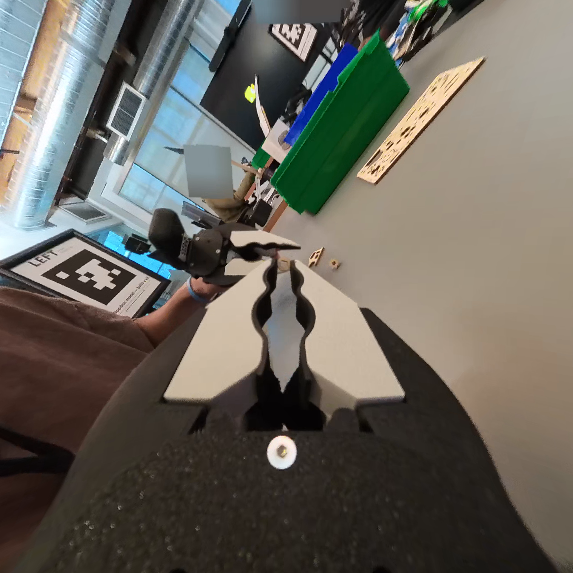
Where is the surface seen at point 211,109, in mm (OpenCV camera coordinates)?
(-1024, -2416, 3280)

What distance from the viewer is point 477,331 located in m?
0.134

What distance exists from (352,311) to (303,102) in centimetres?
133.6

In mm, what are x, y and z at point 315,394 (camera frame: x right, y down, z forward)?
(9, 32, 71)

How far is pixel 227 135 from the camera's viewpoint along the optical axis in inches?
183.46

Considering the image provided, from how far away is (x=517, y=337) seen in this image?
118 mm

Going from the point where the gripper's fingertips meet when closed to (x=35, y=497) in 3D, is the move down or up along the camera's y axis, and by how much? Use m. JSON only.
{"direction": "down", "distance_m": 0.204}

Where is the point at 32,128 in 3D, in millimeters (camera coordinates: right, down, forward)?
(-2695, -1676, 2549)

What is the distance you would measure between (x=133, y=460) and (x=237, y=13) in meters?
4.354

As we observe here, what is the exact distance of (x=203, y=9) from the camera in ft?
12.100

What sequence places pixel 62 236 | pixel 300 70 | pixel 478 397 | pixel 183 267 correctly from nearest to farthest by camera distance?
pixel 478 397
pixel 183 267
pixel 62 236
pixel 300 70

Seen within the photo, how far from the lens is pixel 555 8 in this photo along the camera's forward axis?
0.219m

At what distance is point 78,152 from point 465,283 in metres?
5.313

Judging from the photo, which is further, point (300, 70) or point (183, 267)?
point (300, 70)

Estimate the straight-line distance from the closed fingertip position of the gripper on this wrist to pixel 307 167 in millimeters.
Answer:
362

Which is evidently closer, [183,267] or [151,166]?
[183,267]

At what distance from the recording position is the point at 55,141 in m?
2.667

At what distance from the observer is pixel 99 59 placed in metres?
2.546

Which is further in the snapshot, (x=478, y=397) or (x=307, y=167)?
(x=307, y=167)

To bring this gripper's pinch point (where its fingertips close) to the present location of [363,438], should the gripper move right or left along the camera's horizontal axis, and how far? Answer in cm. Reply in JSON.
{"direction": "right", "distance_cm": 1.7}

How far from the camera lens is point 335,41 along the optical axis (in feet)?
3.935

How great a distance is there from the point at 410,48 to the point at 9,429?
2.866 ft

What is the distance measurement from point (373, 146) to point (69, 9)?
3.669 meters

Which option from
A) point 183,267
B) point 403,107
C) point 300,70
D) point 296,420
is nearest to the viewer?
point 296,420

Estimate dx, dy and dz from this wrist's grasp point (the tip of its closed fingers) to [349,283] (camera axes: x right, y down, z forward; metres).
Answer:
(0.071, 0.011, 0.113)

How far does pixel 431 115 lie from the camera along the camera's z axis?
302 mm

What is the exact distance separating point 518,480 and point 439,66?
0.517 m
